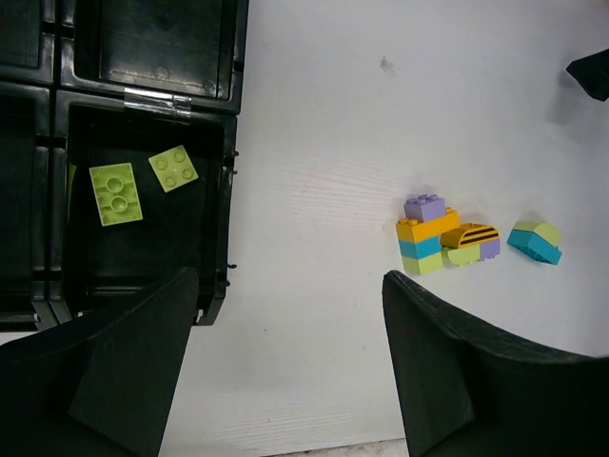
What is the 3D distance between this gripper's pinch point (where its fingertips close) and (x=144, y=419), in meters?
0.070

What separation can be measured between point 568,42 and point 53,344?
641mm

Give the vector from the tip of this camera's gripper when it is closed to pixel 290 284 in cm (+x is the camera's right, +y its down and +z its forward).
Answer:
(-0.5, 3.5, 24.1)

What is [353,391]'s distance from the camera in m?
0.432

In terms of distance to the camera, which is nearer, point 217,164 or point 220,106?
point 220,106

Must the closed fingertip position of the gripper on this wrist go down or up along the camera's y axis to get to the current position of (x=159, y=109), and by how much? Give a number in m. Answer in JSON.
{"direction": "up", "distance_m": 0.103}

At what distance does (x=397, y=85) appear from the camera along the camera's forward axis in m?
0.407

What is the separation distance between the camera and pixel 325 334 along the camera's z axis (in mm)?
411

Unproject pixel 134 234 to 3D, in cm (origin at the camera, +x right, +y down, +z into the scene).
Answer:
(-14.8, 0.0, 33.0)

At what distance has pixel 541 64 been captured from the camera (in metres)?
0.475

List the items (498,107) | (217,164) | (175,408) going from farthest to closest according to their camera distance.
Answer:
1. (498,107)
2. (175,408)
3. (217,164)

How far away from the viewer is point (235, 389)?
1.254 feet

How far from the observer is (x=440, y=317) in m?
0.094

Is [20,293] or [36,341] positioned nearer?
[36,341]

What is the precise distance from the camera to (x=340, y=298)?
1.351 feet

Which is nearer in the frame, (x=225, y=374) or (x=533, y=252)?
(x=225, y=374)

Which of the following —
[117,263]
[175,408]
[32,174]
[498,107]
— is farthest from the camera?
[498,107]

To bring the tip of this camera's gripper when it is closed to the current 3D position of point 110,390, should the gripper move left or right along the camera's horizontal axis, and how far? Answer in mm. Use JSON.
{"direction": "left", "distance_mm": 37}

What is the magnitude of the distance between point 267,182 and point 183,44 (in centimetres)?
14.4

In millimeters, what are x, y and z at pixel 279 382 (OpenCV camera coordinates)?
(-23, 158, 398)

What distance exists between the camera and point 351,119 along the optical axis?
39.3 centimetres

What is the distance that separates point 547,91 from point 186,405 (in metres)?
0.578

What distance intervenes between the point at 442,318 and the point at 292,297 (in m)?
0.306

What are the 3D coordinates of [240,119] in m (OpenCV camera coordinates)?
(-0.057, -0.109, 0.353)

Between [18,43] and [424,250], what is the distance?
38.2cm

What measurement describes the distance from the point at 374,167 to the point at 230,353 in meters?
0.249

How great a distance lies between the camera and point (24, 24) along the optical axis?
0.738 feet
